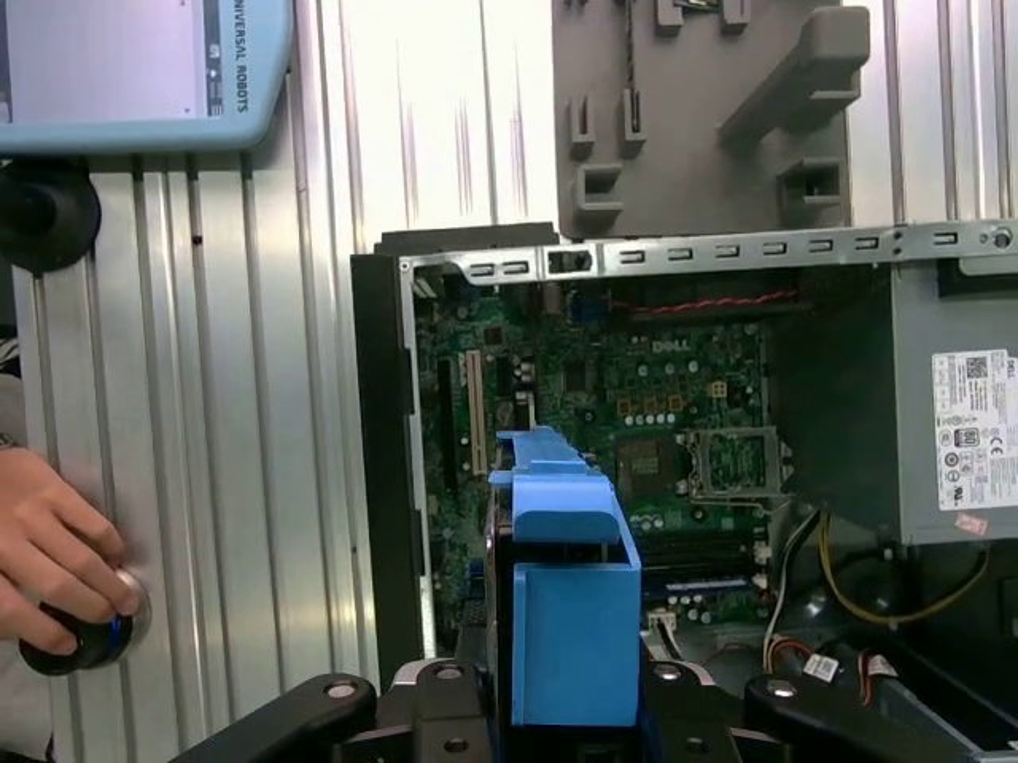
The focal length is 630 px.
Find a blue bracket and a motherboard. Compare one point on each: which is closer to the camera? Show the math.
Blue bracket: pixel (575, 608), depth ≈ 10.4 cm
Motherboard: pixel (656, 393), depth ≈ 44.7 cm
Comparison: 10.4 < 44.7
Closer to the camera: blue bracket
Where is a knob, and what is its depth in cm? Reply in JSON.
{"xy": [104, 642], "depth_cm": 43.3}
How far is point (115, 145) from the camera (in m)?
0.429
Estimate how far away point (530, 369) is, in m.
0.443
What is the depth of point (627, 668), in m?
0.104
